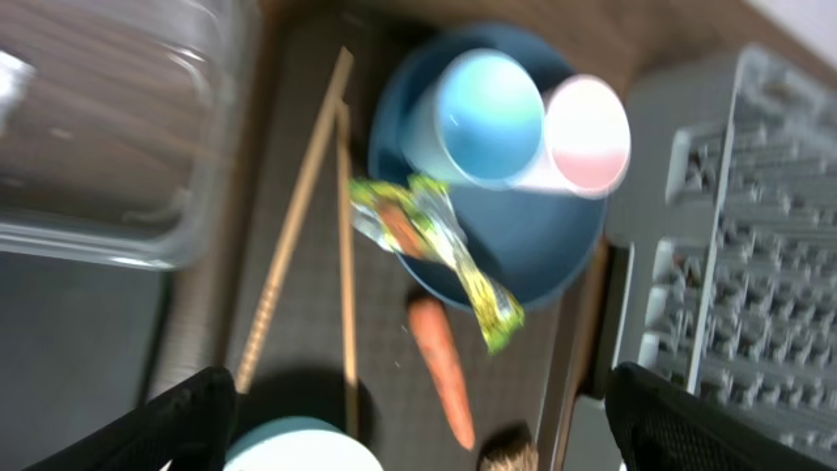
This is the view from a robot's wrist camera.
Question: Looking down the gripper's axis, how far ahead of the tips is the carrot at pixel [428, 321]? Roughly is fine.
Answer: 18 centimeters

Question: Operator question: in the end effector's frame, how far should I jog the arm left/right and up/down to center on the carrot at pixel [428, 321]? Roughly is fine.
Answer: right 1 centimeter, then down 12 centimeters

